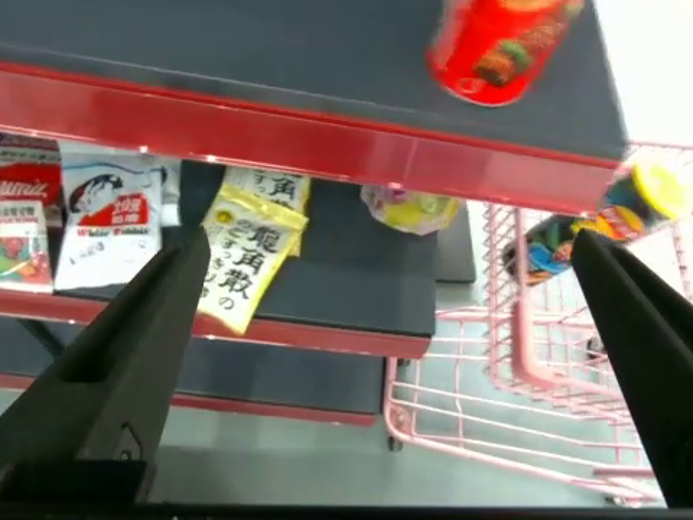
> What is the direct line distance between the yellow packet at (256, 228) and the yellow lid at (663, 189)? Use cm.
47.6 cm
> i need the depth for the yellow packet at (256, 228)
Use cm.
Looks like 66.0 cm.
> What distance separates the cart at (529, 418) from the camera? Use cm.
Depth: 115.1 cm.
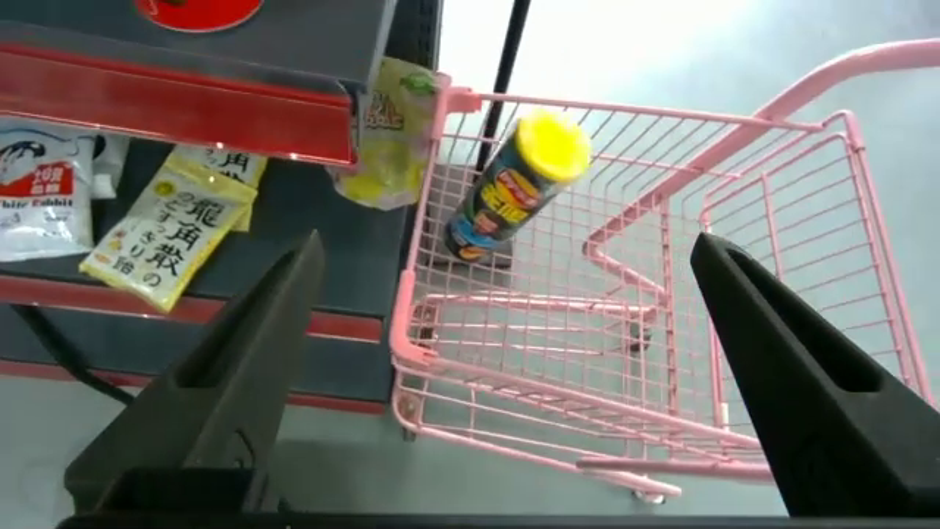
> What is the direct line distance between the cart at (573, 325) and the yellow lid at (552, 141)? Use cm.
84.3 cm
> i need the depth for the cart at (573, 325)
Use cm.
Looks like 118.3 cm.
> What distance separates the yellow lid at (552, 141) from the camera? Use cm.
Depth: 39.9 cm.
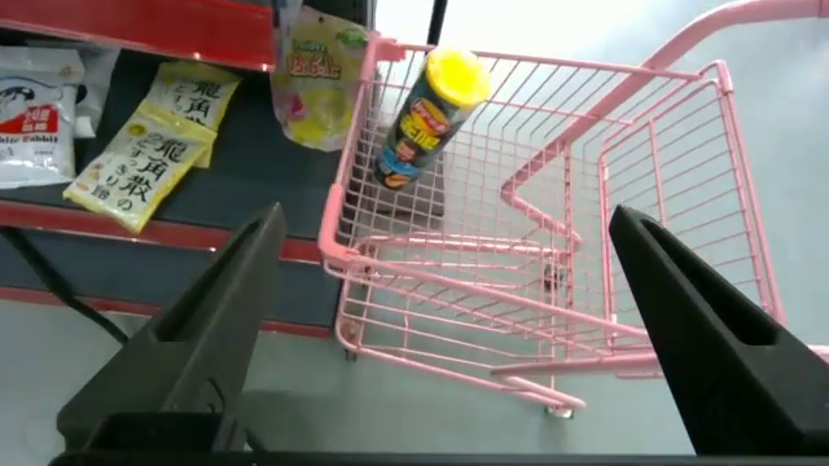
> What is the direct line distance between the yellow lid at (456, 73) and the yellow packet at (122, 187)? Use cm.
50.6 cm
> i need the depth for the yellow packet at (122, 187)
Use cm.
Looks like 60.9 cm.
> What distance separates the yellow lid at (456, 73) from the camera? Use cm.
Depth: 41.4 cm.
